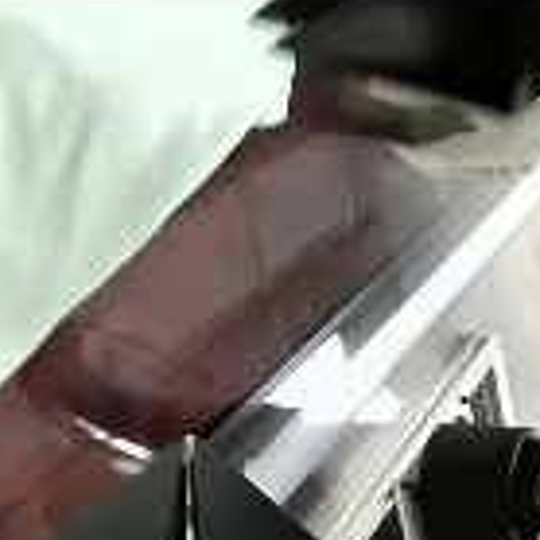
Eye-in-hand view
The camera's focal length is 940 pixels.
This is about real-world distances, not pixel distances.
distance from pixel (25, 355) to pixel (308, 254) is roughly 28.3 cm
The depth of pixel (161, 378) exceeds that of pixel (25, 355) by 10.0 cm.
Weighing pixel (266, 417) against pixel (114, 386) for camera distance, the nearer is pixel (114, 386).
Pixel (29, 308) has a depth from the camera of 43.0 cm.
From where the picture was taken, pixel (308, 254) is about 67.0 cm away.
